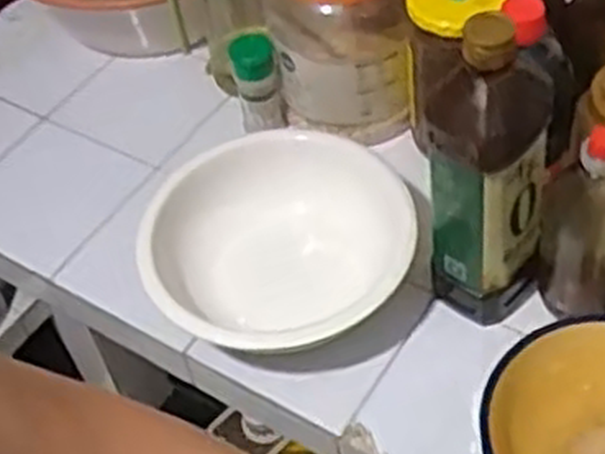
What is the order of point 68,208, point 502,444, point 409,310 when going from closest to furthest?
point 502,444
point 409,310
point 68,208

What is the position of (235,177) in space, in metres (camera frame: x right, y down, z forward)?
(-0.058, -0.043, 0.845)

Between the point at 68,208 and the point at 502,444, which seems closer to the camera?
the point at 502,444

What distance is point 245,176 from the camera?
84.5 centimetres

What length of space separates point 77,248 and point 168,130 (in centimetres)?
16.0

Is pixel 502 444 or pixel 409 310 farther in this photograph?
pixel 409 310

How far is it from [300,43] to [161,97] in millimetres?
196

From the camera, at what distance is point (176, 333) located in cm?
85.8

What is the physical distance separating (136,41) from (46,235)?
0.820 ft

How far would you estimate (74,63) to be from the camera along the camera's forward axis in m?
1.042

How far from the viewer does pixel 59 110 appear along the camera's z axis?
101.1cm

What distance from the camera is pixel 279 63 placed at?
897mm

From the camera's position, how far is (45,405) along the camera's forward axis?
309 mm

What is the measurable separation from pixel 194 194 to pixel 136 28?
0.884 ft

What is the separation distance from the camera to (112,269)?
87.3 centimetres

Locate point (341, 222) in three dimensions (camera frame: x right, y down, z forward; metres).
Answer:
(0.034, -0.005, 0.846)

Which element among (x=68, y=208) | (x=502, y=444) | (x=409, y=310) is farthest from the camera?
(x=68, y=208)

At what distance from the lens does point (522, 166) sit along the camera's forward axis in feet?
2.197

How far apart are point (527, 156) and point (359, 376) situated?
23.3 cm

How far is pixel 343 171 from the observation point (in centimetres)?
84.4

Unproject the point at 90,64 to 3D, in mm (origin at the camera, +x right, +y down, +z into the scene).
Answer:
(-225, -173, 1041)

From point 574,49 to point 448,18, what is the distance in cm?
12.0
